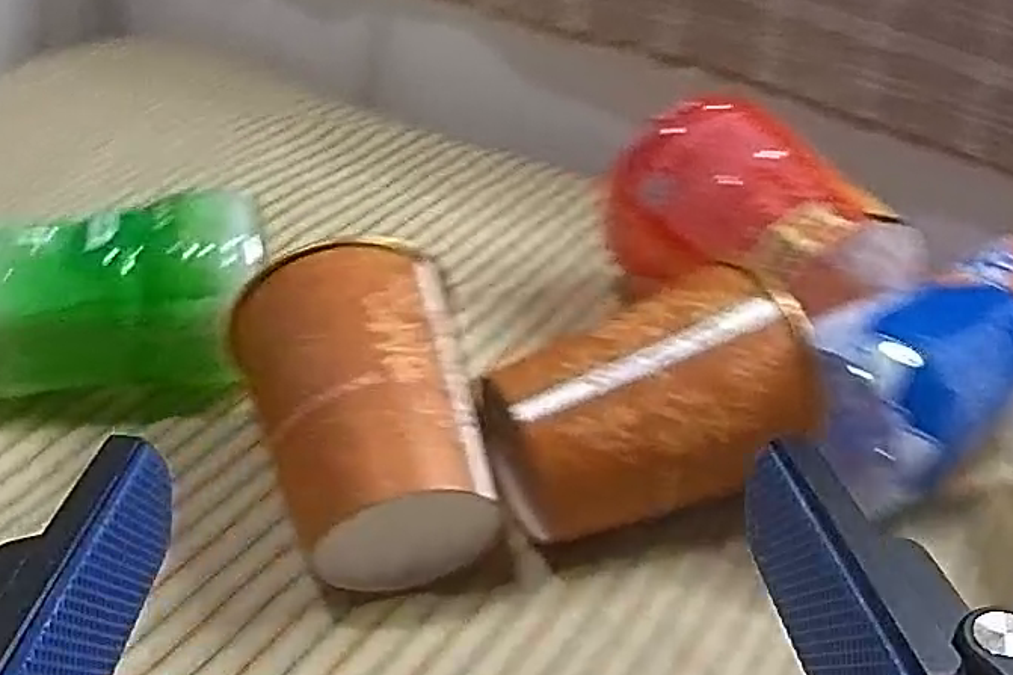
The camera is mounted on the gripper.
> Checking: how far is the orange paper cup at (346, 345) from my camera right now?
24.2 centimeters
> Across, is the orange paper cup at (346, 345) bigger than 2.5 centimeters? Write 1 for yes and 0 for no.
1
